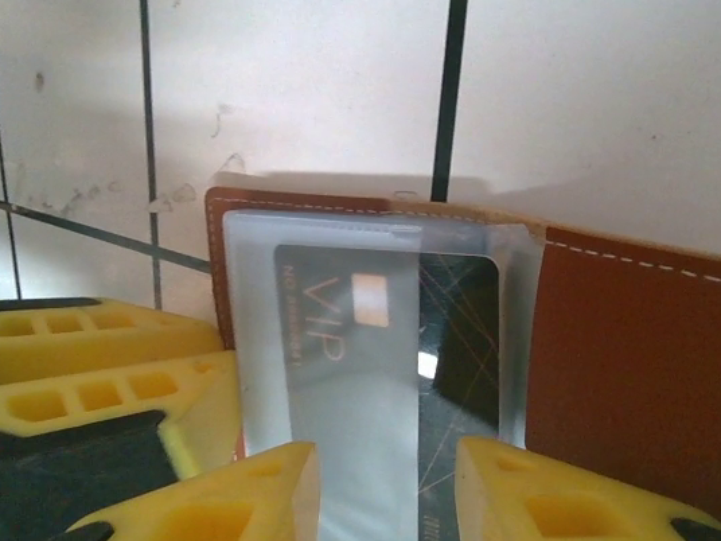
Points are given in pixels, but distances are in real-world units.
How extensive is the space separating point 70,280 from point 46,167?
0.044 metres

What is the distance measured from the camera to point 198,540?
0.073 m

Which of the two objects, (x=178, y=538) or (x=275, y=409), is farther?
(x=275, y=409)

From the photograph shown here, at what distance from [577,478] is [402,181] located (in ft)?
0.233

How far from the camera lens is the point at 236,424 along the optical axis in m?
0.143

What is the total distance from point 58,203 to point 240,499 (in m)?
0.176

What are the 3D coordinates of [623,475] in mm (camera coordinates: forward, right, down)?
(98, 50, 39)

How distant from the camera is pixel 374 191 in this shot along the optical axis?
0.124 metres

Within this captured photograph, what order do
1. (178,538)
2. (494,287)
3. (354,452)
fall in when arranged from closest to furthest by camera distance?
1. (178,538)
2. (494,287)
3. (354,452)

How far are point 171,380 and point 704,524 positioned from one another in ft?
0.363

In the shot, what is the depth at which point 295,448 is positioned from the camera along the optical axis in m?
0.085

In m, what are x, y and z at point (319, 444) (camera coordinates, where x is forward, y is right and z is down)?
(0.132, -0.010, 0.043)

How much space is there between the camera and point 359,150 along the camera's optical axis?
124 millimetres

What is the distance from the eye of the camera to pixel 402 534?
0.405ft

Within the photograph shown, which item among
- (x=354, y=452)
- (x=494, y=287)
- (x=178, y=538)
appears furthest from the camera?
(x=354, y=452)

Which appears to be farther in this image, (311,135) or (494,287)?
(311,135)

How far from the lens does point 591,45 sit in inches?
3.64

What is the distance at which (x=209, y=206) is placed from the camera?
0.155 meters

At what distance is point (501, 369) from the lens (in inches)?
4.02

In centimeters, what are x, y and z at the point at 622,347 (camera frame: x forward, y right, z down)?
(9.4, 4.7, 1.4)

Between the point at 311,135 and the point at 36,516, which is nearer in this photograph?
the point at 36,516

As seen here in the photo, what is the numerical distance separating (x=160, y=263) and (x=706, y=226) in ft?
0.501

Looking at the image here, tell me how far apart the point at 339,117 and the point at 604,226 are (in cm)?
6.4
